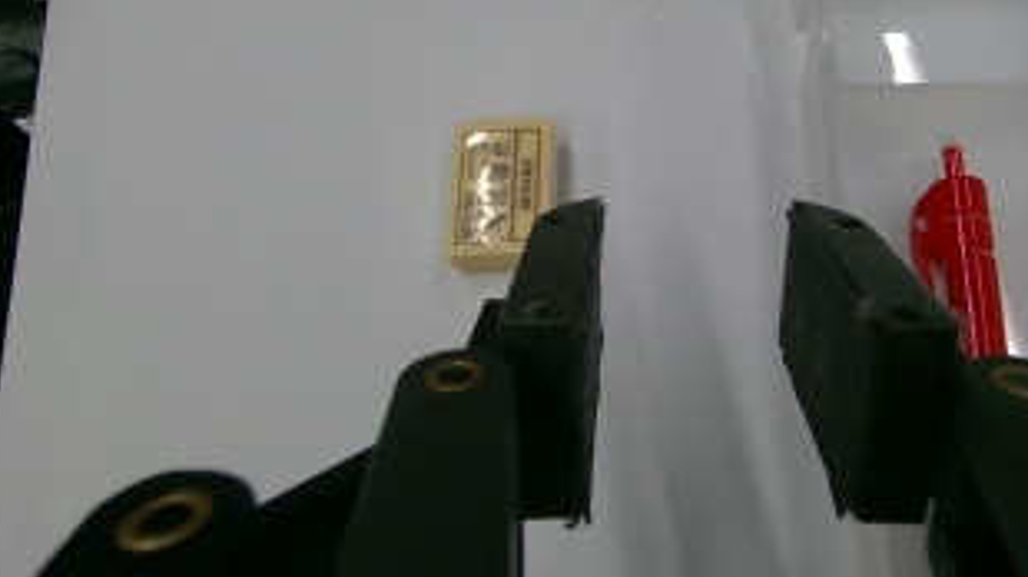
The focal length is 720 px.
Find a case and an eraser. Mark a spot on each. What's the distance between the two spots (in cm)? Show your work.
Case: at (986, 58), depth ≈ 17.7 cm
Eraser: at (502, 197), depth ≈ 15.7 cm
Offset in the image plane ≈ 12.1 cm
Depth offset = 17.7 − 15.7 = 2.0 cm
Total distance = √(offset in the image plane² + depth offset²) = √(12.1² + 2.0²) = 12.3 cm
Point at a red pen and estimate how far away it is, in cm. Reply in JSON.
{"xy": [956, 250], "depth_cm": 14.7}
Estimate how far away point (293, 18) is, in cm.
19.5
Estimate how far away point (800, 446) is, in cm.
14.5
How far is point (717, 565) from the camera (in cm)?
13.8
